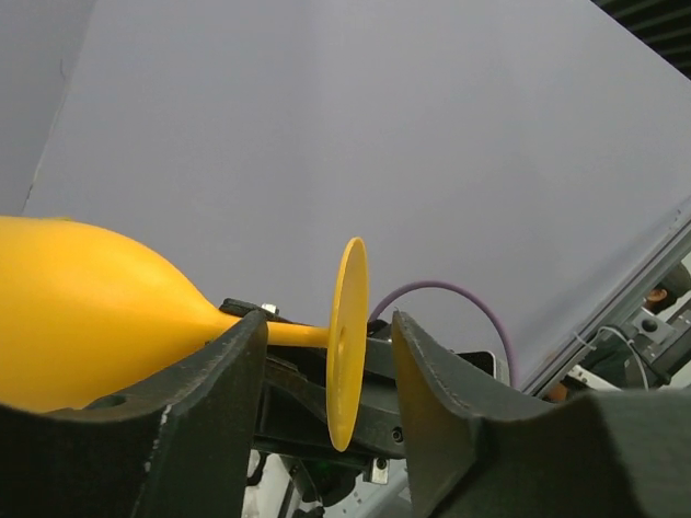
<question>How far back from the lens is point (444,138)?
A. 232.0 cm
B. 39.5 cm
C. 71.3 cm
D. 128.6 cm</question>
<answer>C</answer>
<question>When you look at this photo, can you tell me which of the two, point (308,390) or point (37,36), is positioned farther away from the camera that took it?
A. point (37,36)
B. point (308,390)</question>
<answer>A</answer>
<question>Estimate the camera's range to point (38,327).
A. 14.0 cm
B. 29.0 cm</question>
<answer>A</answer>
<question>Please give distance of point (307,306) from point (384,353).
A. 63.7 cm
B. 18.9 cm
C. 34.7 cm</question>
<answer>A</answer>
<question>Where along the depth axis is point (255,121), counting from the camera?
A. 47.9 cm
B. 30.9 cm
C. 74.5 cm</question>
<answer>C</answer>
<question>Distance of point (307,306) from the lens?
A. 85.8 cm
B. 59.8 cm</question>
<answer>A</answer>
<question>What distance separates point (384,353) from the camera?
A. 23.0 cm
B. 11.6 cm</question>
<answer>A</answer>
